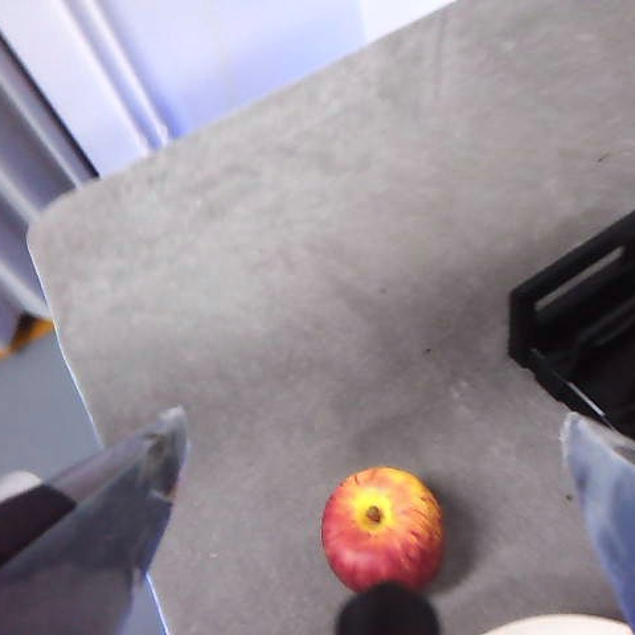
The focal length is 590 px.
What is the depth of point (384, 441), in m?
0.426
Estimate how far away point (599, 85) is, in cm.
61.5
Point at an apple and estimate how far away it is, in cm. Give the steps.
Location: (381, 525)
Endpoints: (321, 531), (440, 526)
Size in pixels = sqrt((440 - 321)^2 + (531 - 526)^2) = 119 px
True size: about 6.7 cm
Depth = focal length * true size / size in pixels = 590 * 6.7 / 119 = 33.2 cm
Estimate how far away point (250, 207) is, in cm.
59.6
